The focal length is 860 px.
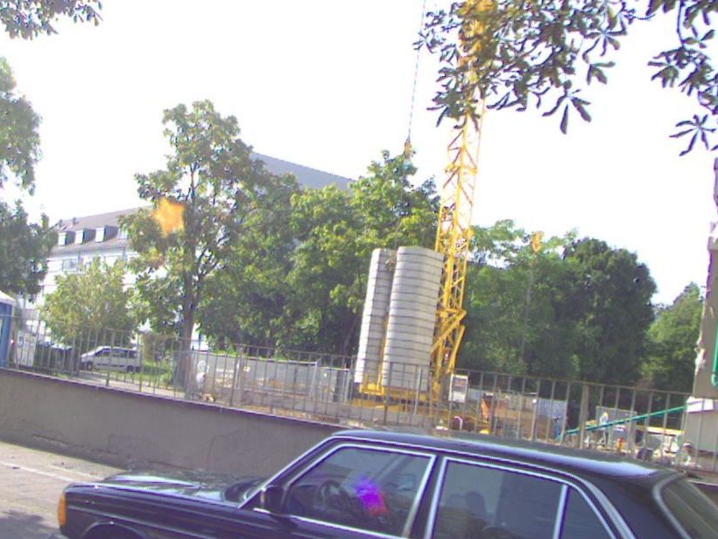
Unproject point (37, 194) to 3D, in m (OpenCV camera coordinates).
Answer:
(-13.55, -3.13, 35.44)

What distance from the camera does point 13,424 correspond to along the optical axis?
11.6 metres

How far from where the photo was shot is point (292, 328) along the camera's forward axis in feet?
166

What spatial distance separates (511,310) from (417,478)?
215 feet

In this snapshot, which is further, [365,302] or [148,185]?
[148,185]

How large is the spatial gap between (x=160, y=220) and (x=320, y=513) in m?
42.1

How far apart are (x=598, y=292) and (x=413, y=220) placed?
1398 inches

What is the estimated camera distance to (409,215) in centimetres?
3993

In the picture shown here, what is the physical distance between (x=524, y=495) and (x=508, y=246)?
61.2 m

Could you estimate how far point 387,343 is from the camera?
1284 inches

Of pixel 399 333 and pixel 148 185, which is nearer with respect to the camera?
pixel 399 333

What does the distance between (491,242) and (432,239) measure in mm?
27672

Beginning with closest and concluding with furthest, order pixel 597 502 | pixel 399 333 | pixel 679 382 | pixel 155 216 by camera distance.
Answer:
pixel 597 502 → pixel 399 333 → pixel 155 216 → pixel 679 382

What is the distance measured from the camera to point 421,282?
32.6 metres

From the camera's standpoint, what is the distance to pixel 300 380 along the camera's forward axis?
4031 centimetres

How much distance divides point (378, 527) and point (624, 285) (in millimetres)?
66474

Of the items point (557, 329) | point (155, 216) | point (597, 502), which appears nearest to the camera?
point (597, 502)

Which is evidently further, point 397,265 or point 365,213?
point 365,213

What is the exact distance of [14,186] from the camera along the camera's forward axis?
35010 millimetres

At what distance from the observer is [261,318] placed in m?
48.9

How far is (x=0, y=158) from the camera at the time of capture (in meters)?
39.3

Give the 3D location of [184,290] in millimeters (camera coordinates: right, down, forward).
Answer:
(-9401, 1061, 45851)

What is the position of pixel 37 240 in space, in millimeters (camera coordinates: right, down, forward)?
(-15189, -1417, 39540)
